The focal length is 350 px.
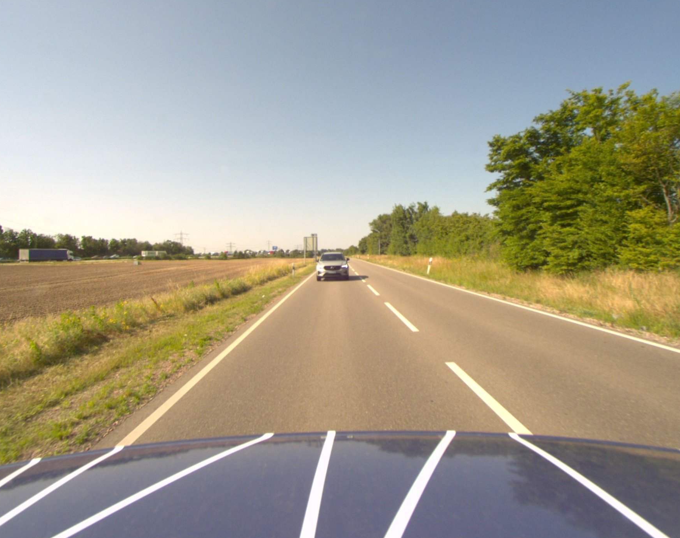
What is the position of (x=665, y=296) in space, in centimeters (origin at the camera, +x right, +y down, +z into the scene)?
(828, 68, 925)

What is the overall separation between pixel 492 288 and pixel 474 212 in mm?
20548

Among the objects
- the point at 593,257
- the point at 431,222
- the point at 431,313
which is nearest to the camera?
the point at 431,313

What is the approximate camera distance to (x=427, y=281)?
1884cm

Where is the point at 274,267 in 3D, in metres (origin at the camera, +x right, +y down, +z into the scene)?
(-5.15, -0.17, 27.52)

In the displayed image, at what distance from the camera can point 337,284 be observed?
18.4 meters

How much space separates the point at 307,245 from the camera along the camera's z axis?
52.9 metres

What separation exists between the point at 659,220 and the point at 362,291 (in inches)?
382

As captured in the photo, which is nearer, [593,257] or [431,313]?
[431,313]

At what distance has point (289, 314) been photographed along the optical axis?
9.95 m

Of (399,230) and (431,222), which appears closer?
(431,222)

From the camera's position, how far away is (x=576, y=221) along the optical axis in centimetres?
1284

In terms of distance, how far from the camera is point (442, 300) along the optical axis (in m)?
11.8

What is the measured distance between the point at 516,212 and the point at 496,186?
6.83 feet

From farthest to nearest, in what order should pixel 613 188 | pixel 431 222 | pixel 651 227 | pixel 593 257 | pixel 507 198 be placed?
pixel 431 222 > pixel 507 198 > pixel 593 257 > pixel 613 188 > pixel 651 227

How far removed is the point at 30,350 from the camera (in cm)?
526

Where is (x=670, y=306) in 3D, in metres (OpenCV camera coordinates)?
(7.47, 0.84, 8.22)

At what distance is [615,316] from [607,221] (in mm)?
4601

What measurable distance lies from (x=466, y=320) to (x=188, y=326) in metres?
6.72

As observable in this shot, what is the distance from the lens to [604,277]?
38.7ft

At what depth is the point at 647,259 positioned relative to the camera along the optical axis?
10264 millimetres

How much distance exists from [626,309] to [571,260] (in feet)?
17.6

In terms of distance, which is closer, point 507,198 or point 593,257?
point 593,257
